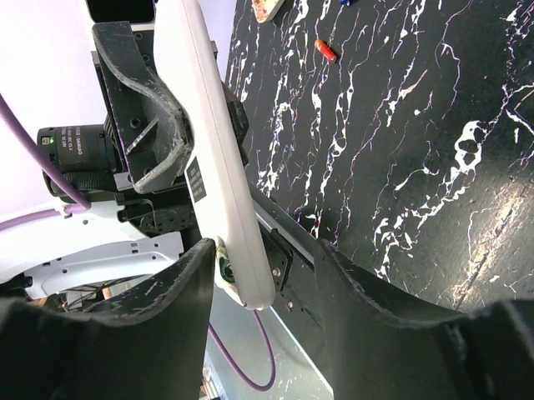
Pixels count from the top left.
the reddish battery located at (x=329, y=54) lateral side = Right.
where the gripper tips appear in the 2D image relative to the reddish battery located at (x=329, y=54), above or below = Below.
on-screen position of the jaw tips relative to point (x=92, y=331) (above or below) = Above.
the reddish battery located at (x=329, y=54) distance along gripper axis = 12.7 inches.
